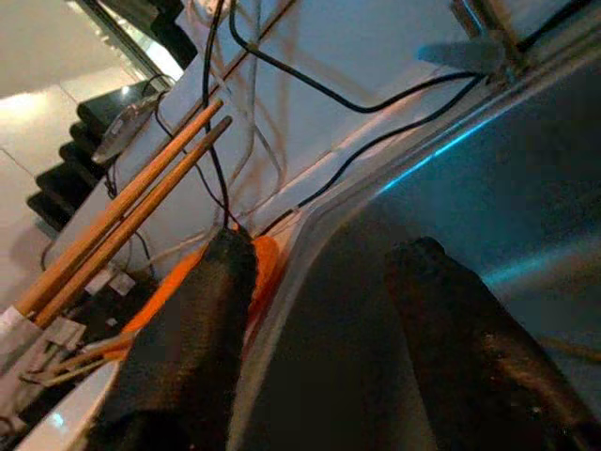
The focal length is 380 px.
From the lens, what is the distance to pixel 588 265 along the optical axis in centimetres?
35.3

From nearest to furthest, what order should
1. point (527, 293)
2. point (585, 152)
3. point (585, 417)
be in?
point (585, 417) < point (585, 152) < point (527, 293)

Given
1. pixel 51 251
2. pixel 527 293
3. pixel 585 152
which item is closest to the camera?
pixel 585 152

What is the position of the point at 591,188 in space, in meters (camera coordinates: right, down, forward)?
(0.263, -0.026, 0.335)

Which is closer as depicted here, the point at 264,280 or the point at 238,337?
the point at 238,337

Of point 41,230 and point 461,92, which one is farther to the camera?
point 41,230

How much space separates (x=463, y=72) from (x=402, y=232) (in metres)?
0.182

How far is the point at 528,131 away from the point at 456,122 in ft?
0.210

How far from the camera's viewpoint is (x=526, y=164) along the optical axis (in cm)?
34.4

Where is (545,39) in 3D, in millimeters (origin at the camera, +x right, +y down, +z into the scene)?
(238, -173, 361)

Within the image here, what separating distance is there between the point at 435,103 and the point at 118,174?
0.502 m

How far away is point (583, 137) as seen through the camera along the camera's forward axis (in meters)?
0.317

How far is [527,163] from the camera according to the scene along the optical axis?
0.343 metres

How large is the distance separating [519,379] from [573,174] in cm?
35.4

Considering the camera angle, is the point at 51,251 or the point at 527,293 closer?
the point at 527,293

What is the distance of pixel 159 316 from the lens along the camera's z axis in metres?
0.068

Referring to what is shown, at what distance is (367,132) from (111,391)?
458mm

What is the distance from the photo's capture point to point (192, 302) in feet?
0.225

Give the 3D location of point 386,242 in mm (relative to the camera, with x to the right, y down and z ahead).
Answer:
(95, 28, 413)

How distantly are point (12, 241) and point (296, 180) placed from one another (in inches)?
28.22

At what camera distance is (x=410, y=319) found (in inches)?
3.24

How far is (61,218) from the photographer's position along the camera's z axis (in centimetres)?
81.9

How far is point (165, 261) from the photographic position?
729 mm
